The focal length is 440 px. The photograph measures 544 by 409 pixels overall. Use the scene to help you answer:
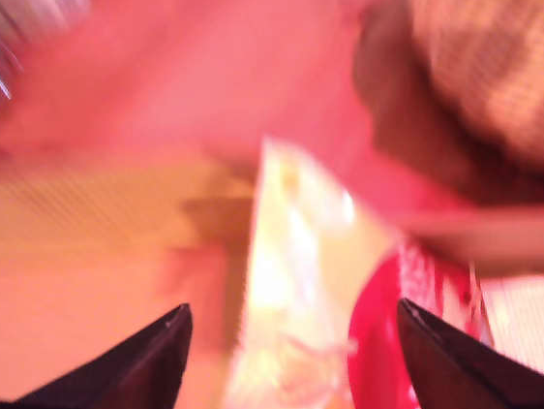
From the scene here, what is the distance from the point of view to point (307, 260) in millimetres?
176

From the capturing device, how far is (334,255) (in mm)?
183

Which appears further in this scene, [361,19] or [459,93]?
[361,19]

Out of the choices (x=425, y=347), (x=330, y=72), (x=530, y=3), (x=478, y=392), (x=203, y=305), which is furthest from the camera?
(x=330, y=72)

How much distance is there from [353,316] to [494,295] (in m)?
0.111

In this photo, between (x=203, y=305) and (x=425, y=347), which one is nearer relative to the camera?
(x=425, y=347)

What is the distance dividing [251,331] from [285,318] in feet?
0.046

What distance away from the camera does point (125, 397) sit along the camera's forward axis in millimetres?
90

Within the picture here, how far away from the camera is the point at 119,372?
0.090 m

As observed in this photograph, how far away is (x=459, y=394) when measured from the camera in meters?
0.093

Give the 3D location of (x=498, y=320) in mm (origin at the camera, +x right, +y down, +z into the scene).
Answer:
(125, 64, 239)

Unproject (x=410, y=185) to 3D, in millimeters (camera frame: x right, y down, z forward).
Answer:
(90, -12, 282)

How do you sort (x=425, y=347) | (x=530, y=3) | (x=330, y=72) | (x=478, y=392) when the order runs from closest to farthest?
(x=478, y=392), (x=425, y=347), (x=530, y=3), (x=330, y=72)

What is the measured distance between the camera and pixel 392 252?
0.651ft

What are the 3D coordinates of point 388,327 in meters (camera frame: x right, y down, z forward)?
(0.049, 0.051, 0.181)

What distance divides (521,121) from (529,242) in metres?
0.071

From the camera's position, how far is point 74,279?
25.5 centimetres

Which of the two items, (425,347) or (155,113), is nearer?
(425,347)

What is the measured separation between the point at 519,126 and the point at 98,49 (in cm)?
30.3

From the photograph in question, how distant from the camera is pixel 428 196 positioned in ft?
0.912

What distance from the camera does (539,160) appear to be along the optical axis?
0.255 meters

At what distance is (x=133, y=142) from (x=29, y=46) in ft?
0.385

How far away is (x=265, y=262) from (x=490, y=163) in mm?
194
